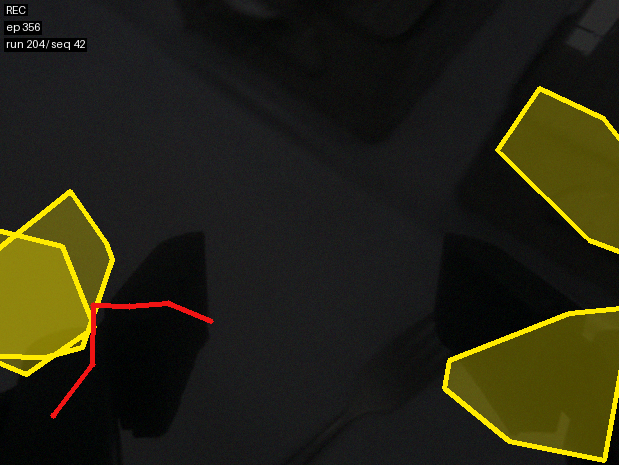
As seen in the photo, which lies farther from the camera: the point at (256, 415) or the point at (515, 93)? the point at (256, 415)
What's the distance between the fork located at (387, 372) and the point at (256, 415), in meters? 0.06 meters
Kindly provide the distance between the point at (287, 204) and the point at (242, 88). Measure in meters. 0.08 meters
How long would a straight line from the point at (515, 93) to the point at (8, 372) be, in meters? 0.25 meters
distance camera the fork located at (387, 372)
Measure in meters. 0.19 meters
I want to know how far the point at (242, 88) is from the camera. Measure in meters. 0.24 meters
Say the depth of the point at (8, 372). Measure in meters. 0.20 meters
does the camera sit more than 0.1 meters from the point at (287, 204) yes
